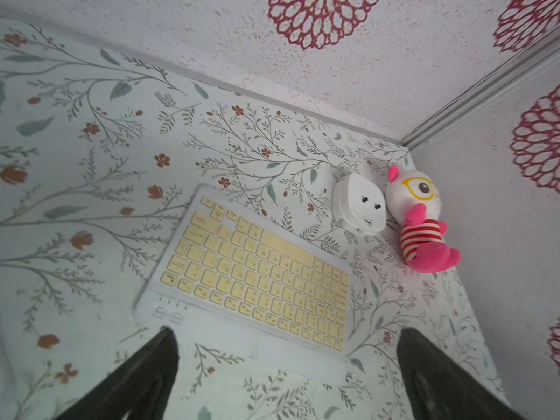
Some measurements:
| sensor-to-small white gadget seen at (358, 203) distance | 14.4 inches |
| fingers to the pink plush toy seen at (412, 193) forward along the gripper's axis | 13.1 inches |
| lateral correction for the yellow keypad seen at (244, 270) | 2.3 inches left |
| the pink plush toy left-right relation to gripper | Right |
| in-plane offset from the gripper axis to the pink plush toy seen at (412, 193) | 8.4 inches right, 3.3 inches down |
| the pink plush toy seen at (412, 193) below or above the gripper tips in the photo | Above |
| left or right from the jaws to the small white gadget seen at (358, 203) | Right |
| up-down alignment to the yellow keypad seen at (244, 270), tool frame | 3.6 inches down |
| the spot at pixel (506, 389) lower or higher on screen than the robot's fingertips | Lower |
